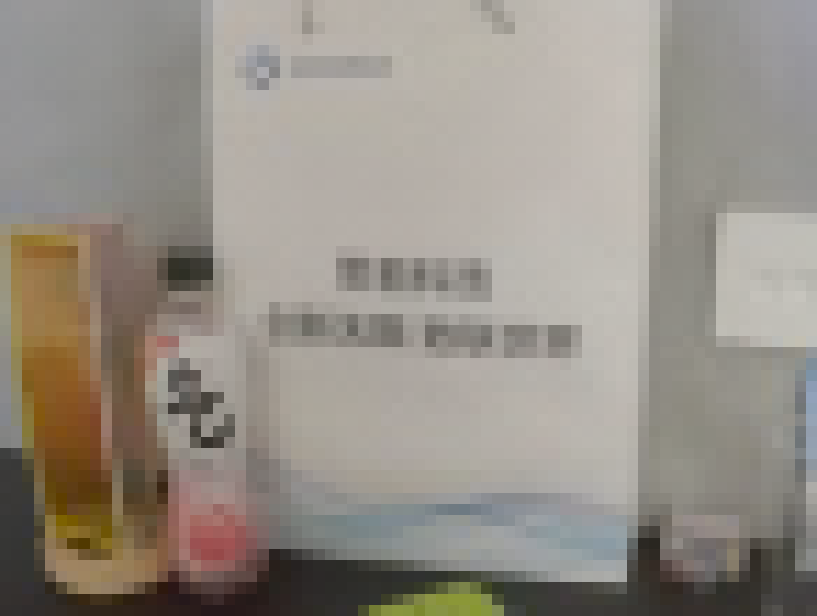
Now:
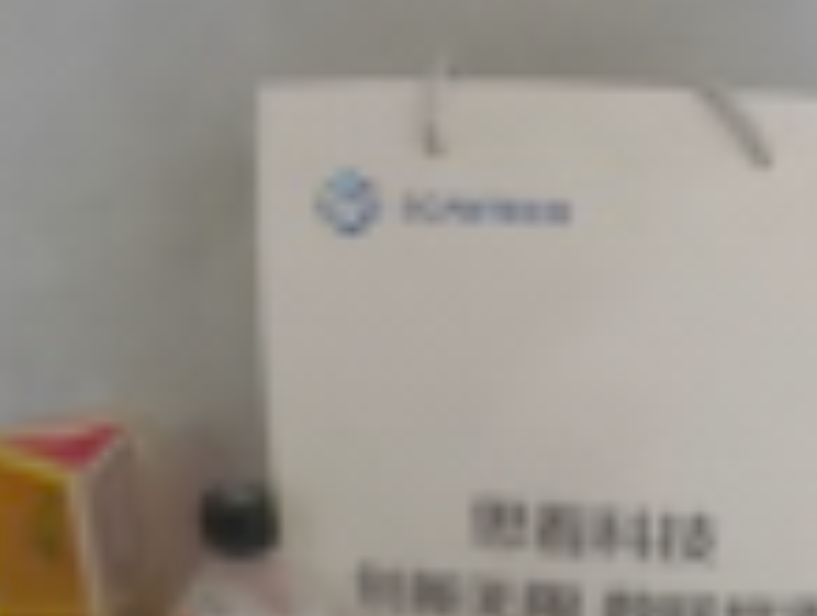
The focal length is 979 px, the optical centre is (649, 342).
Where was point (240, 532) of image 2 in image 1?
[188, 272]
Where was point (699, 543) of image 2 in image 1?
[481, 284]
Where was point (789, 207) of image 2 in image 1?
[527, 58]
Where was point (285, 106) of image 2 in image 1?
[224, 8]
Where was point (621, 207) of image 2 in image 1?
[423, 62]
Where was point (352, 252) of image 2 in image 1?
[264, 99]
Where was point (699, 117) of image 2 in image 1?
[468, 5]
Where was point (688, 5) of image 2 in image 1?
out of view
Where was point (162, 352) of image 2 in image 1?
[148, 192]
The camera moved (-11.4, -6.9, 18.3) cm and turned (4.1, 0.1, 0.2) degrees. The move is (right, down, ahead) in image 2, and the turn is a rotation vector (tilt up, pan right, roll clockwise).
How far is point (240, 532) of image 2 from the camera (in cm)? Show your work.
Match in image 1: (188, 272)
Lens distortion: too large to triangulate
Depth ≈ 32.0 cm
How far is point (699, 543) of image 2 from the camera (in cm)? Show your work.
Match in image 1: (481, 284)
Lens distortion: small
Corrected for the turn = (481, 284) rotated by (-4.1, -0.1, -0.2) degrees = (479, 355)
Shift in x = 479 - 699 = -220 px
Pixels from centre = 479 - 649 = -170 px
Depth = (focal length * move right - pixels from centre * move ahead) / shift = (979 * (-11.4) - (-170) * 18.3) / (-220) = (-11160.6 - (-3111)) / (-220) = -8049.6 / (-220) = 36.6 cm
